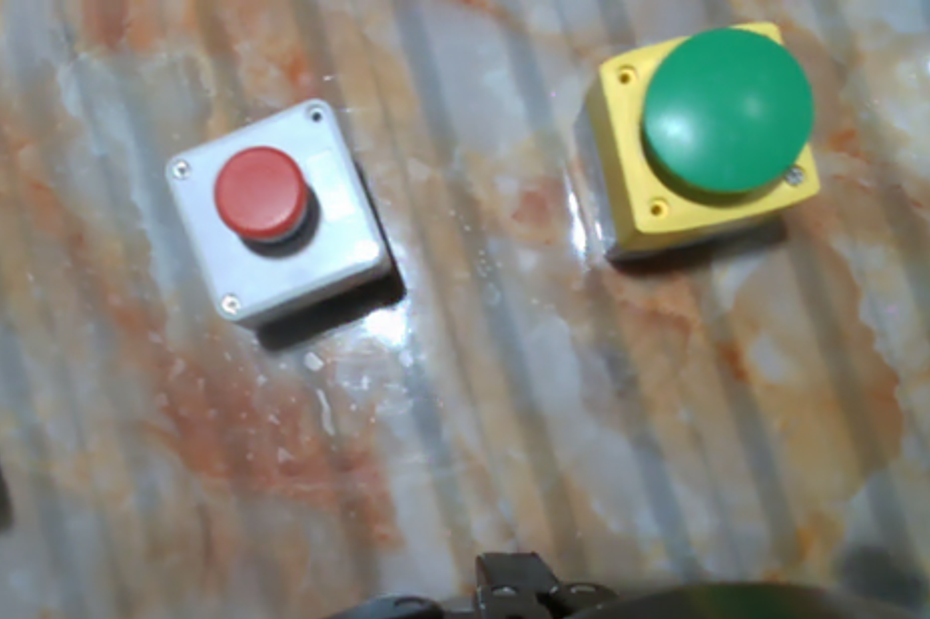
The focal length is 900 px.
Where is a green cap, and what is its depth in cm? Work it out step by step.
Position in the image: (728, 97)
Edges: (644, 111), (812, 111)
Apparent size = 812 - 644 = 168 px
Real size: about 5.9 cm
Depth = focal length * real size / apparent size = 900 * 5.9 / 168 = 31.6 cm
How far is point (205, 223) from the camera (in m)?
0.361
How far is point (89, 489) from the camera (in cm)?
42.9
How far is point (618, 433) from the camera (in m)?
0.409
